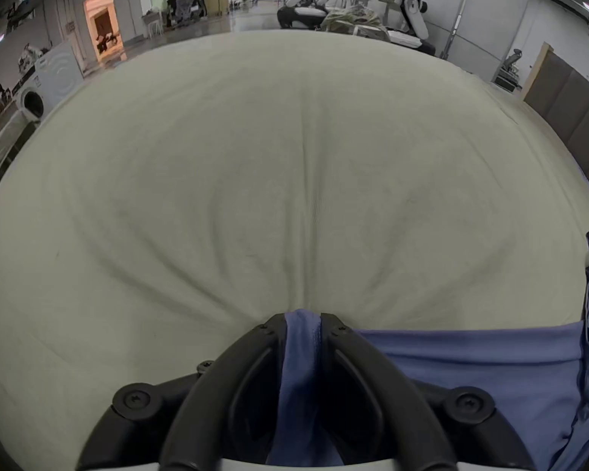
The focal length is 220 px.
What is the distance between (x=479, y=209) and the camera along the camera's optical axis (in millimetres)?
132

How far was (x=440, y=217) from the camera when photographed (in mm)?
127

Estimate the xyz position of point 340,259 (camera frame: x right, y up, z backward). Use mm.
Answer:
(25, -13, -112)

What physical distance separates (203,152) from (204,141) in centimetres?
1.5

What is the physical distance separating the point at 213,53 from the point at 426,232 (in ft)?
1.513

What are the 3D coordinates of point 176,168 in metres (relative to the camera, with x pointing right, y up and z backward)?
(-0.090, 0.049, -0.142)

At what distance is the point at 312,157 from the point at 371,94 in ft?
0.487

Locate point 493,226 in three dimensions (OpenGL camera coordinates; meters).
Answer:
(0.162, 0.006, -0.126)

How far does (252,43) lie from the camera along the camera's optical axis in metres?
0.329

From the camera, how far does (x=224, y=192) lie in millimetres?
131

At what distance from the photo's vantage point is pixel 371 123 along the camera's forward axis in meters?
0.176

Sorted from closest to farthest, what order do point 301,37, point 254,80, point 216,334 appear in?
point 216,334, point 254,80, point 301,37

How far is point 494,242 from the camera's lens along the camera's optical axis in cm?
11.8

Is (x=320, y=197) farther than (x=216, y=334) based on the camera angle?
Yes

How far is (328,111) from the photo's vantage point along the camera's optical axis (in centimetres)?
18.1

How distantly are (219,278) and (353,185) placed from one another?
100mm

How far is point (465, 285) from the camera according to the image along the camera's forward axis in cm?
10.4

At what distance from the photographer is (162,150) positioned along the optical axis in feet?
0.502

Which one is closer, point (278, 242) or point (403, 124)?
point (278, 242)

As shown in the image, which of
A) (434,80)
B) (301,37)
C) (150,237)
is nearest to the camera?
(150,237)

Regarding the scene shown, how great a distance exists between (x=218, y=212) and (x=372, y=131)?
0.477 feet

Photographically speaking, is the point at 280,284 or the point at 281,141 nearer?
the point at 280,284

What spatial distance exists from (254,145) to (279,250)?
8.8cm
